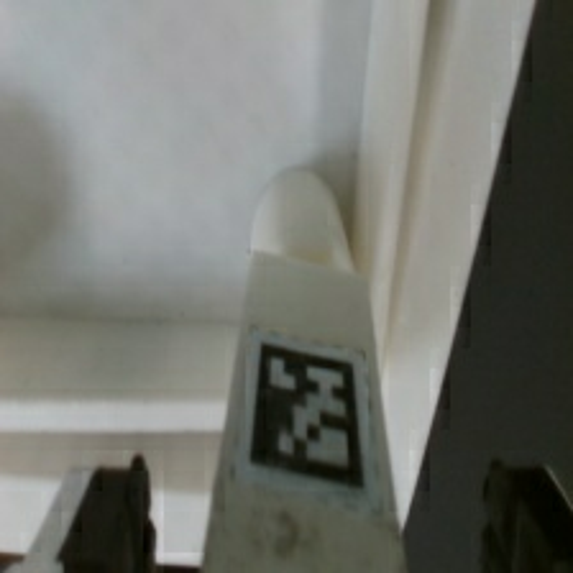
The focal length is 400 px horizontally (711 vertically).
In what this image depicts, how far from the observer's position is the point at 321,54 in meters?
0.12

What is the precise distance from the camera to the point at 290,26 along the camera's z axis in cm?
12.1

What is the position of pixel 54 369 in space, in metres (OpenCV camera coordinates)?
(-0.073, 0.015, 0.125)

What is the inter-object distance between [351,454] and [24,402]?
0.10 m

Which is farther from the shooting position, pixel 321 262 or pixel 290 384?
pixel 321 262

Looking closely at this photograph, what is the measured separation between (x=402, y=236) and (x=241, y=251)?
0.05 meters

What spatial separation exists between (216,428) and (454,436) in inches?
4.43

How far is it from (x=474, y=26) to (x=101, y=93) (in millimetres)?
103

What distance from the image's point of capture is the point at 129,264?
0.14 meters

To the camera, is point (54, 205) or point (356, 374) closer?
point (356, 374)

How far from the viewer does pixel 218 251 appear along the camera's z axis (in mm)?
136

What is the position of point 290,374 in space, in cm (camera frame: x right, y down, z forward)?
(0.0, 1.0, 7.9)

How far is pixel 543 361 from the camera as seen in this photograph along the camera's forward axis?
0.17m

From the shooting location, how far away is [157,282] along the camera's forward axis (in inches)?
5.40

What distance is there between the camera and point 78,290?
0.443 ft

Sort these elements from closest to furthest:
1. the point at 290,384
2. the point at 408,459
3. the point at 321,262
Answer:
1. the point at 290,384
2. the point at 321,262
3. the point at 408,459

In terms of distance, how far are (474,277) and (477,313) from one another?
10mm

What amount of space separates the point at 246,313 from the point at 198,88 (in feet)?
0.17

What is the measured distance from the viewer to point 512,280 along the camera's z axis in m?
0.16

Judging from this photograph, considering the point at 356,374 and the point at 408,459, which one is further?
the point at 408,459

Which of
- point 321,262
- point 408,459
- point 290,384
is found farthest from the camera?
point 408,459

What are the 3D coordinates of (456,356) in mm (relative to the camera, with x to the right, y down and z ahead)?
(69, 18, 169)

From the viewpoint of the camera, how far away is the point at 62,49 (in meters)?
0.12
